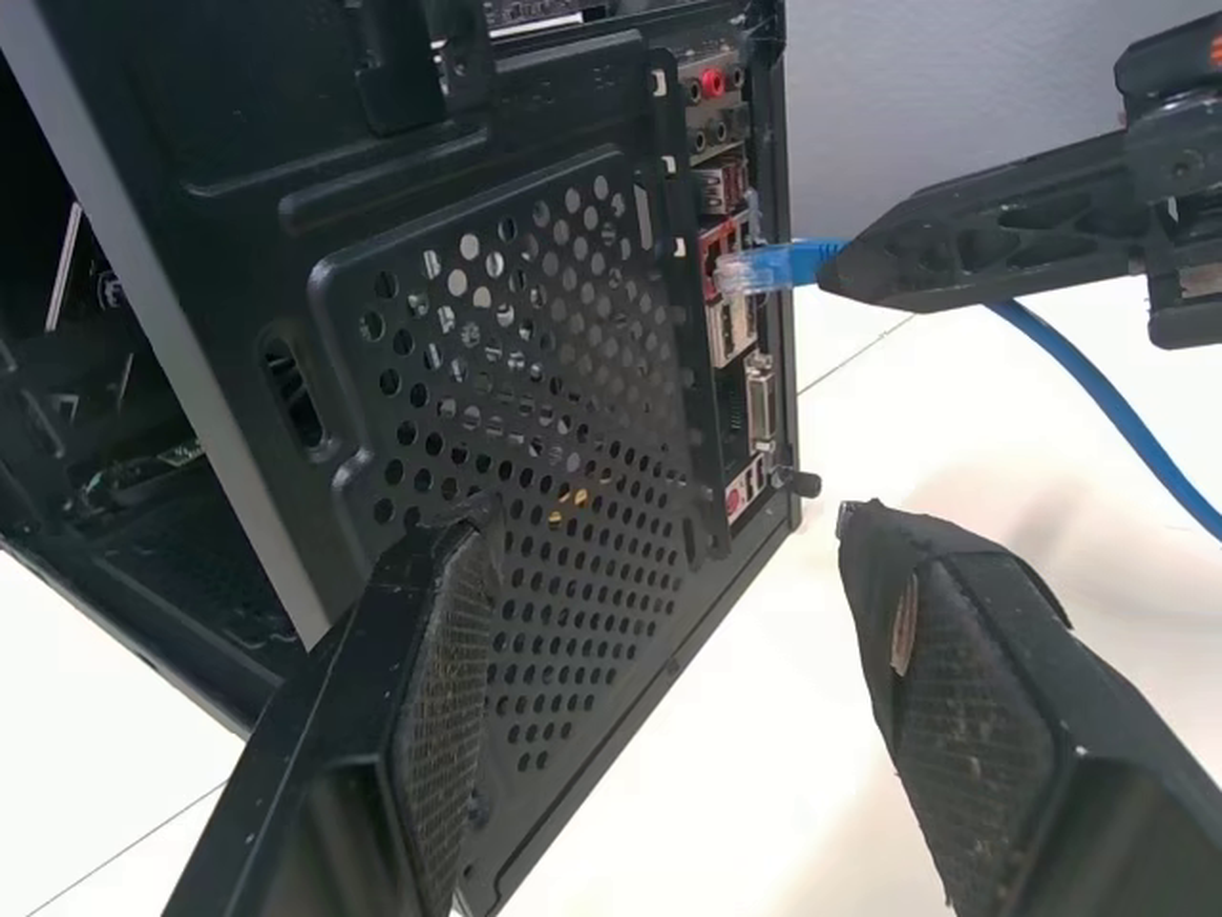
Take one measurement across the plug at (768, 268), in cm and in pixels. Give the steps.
True span ≈ 3.1 cm
Edge pixels: (714, 275), (823, 262)
Span in pixels = √((823 - 714)² + (275 - 262)²) = 110 px
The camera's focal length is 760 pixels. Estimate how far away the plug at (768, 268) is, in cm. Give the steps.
Depth = focal length · true span / span in pixels = 760 · 3.1 / 110 = 21.4 cm
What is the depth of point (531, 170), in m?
0.154
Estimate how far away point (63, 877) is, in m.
0.221
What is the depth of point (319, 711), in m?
0.064
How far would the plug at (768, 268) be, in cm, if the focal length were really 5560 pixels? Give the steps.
Depth = focal length · true span / span in pixels = 5560 · 3.1 / 110 = 156.7 cm
